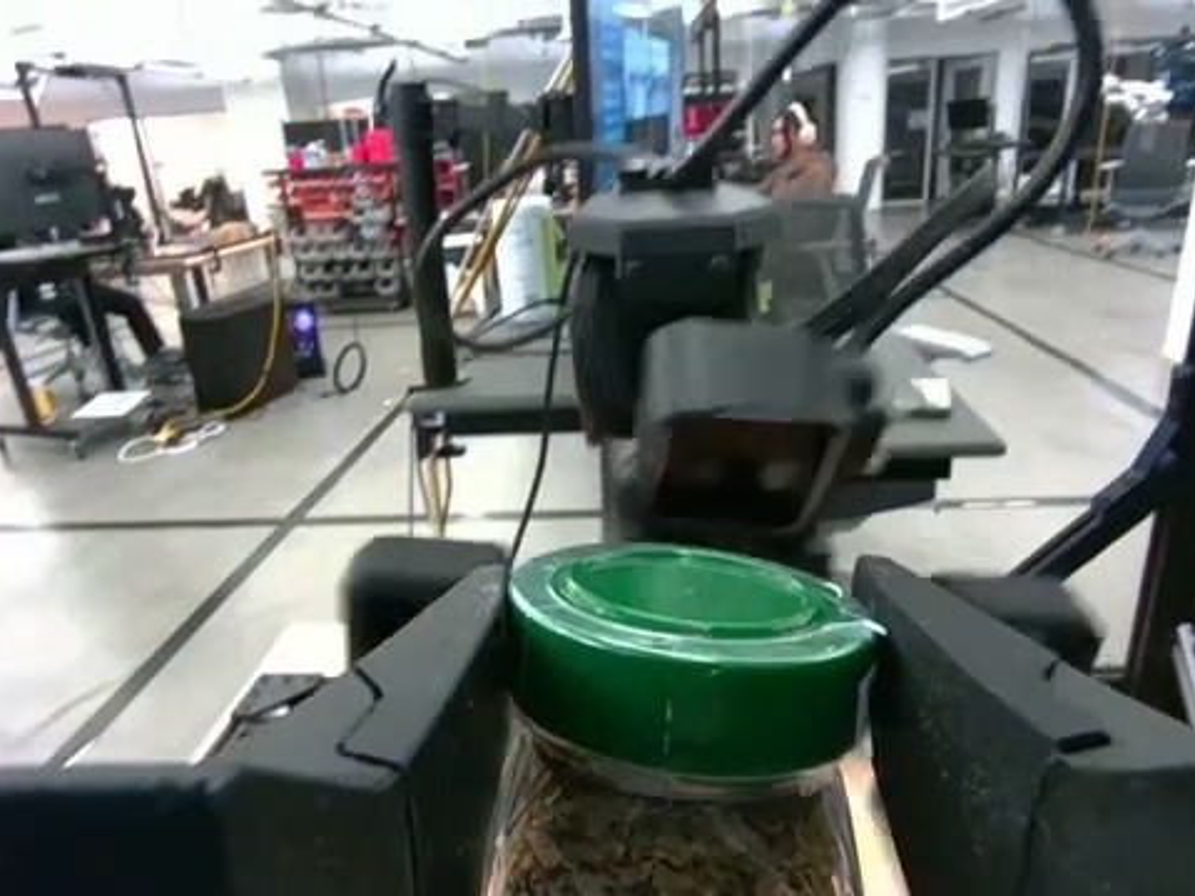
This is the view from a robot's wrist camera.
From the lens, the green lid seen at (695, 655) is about 0.079 m away.
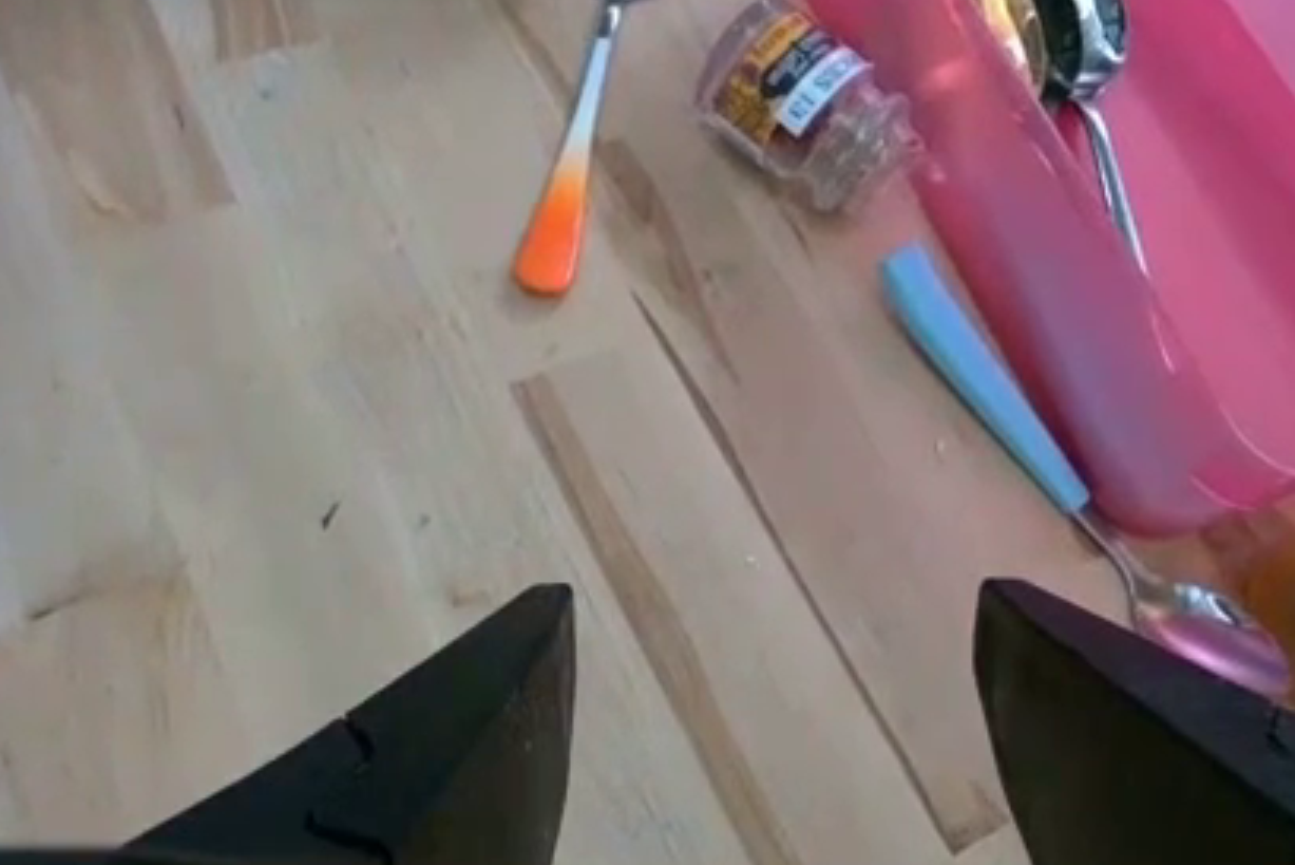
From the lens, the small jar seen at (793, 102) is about 0.283 m away.
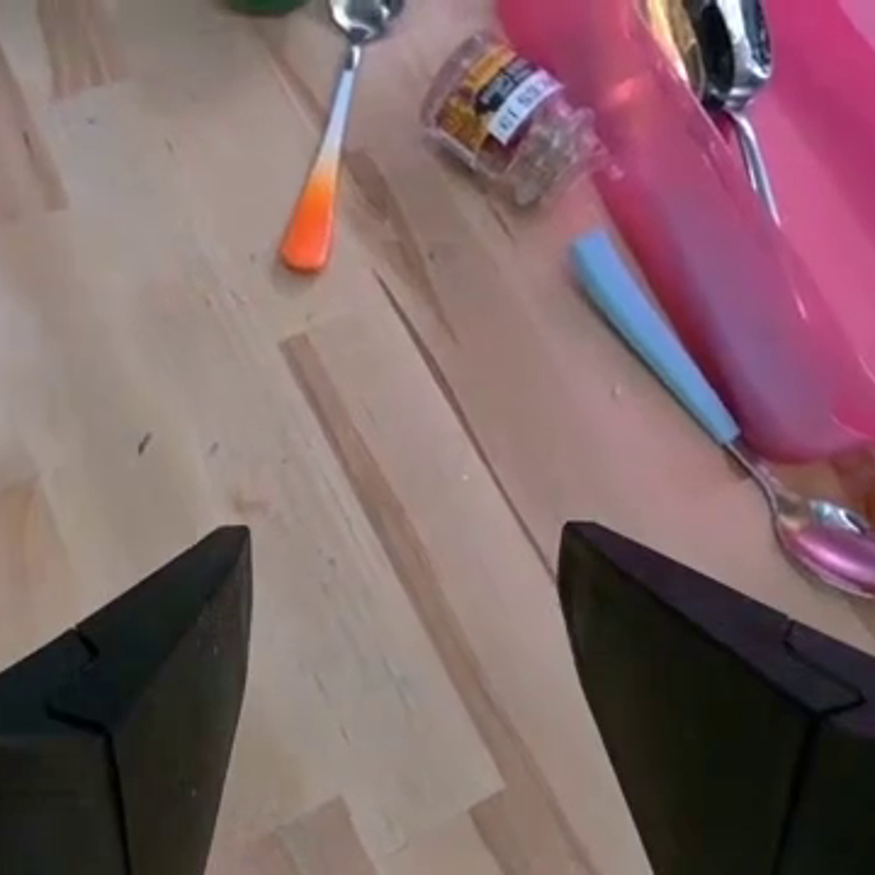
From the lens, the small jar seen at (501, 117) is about 0.273 m away.
